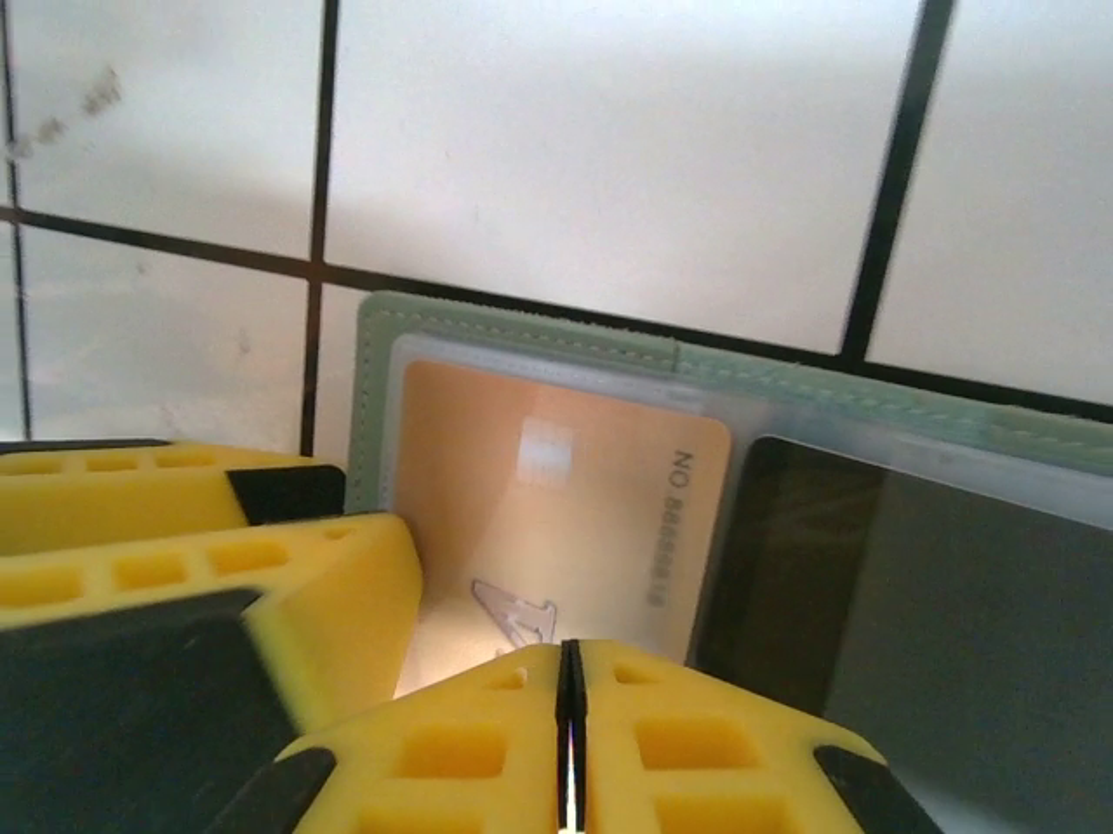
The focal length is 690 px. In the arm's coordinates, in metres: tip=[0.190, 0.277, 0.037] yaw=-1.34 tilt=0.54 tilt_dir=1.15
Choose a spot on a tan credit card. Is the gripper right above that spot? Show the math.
Tan credit card: pixel (559, 508)
Spot straight below the gripper: (623, 620)
Error right in the picture: about -0.010 m
Error up in the picture: about 0.018 m
Picture right, in the arm's axes = (cos(yaw), sin(yaw)) = (cos(-1.34), sin(-1.34)) = (0.229, -0.973)
Picture up, in the arm's axes = (-sin(yaw), cos(yaw)) = (0.973, 0.229)
Move = error right * picture right + error up * picture up = -0.010 * (0.229, -0.973) + 0.018 * (0.973, 0.229) = (0.015, 0.014) m
New position = tip + move = (0.190, 0.277) + (0.015, 0.014) = (0.205, 0.291) m
Distance to move = sqrt(0.015^2 + 0.014^2) = 0.021 m
Lined up (within 0.02 m)? 0.021 >= 0.02, so no
